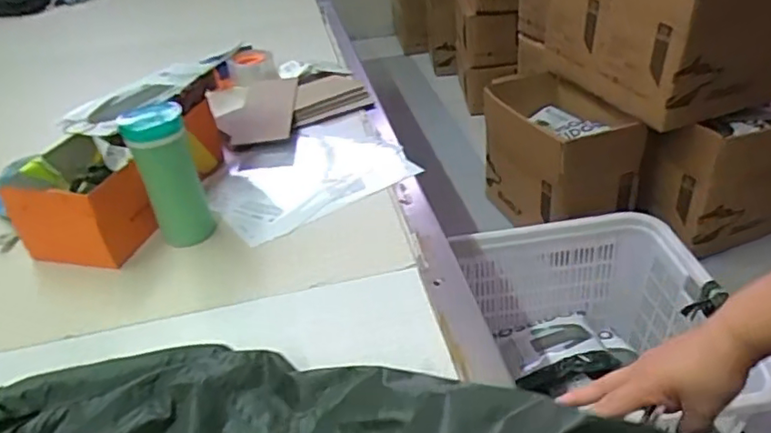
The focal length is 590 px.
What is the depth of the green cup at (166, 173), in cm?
76.5
